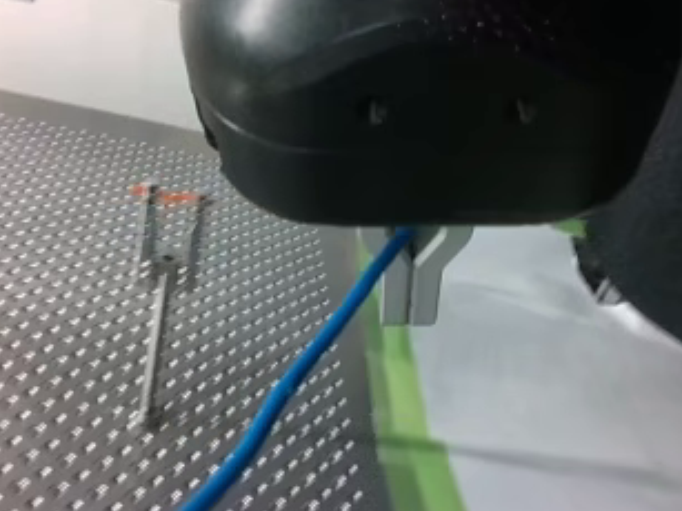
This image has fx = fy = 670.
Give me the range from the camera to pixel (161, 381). ~45.4 cm
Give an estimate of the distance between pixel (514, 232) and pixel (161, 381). ~51.3 cm
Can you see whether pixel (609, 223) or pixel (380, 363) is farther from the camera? pixel (609, 223)
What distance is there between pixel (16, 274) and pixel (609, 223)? ~66.6 cm
